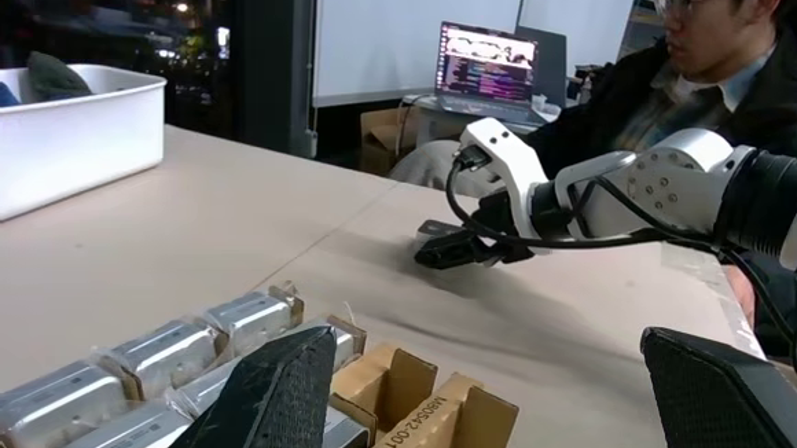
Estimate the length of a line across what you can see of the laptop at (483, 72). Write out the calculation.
Real span: about 27.5 cm
Endpoints: (439, 65), (534, 82)
Span in pixels = sqrt((534 - 439)^2 + (82 - 65)^2) = 97 px
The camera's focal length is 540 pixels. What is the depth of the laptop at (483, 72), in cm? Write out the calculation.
Distance from the camera = focal length * real span / span in pixels = 540 * 27.5 / 97 = 153.1 cm
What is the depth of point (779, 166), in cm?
30.1
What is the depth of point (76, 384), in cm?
21.6
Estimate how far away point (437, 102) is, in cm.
144.9
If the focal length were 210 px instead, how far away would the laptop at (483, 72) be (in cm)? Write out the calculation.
Distance from the camera = focal length * real span / span in pixels = 210 * 27.5 / 97 = 59.5 cm
